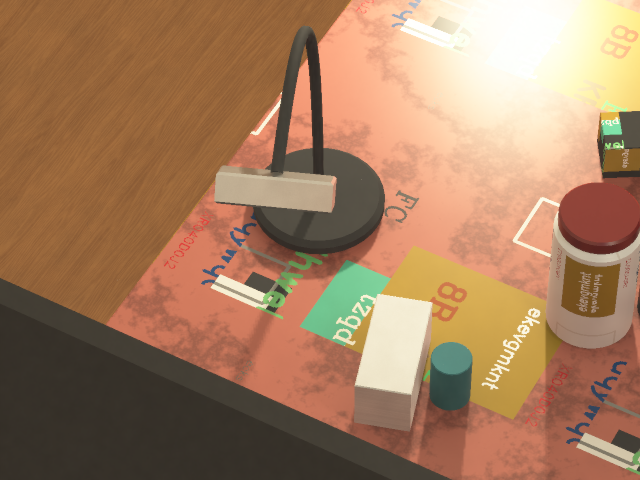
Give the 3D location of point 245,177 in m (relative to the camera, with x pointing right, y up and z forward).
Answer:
(-0.057, 0.047, 2.193)

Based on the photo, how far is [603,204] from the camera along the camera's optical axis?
2.415 meters

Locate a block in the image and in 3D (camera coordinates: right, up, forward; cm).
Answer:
(393,362), at (6.2, -10.3, 242.3)

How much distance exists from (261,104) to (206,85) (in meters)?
0.083

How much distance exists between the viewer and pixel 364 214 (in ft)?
8.442

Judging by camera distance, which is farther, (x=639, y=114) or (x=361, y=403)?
(x=639, y=114)

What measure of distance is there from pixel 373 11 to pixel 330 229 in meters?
0.289

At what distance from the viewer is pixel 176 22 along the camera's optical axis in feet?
13.177

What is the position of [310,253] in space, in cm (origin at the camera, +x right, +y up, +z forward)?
(-0.8, -1.2, 256.1)

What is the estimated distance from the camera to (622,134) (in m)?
2.602

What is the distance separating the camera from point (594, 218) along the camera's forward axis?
2.405 metres

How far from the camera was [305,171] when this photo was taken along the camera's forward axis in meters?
2.605

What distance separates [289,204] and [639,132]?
1.701 ft

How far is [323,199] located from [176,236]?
1.353 ft

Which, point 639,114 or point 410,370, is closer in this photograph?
point 410,370

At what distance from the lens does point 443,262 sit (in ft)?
8.402

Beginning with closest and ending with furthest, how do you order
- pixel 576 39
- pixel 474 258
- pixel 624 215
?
pixel 624 215 < pixel 474 258 < pixel 576 39

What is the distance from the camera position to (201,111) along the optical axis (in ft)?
12.829

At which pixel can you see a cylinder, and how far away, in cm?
[450, 376], 241.9 cm
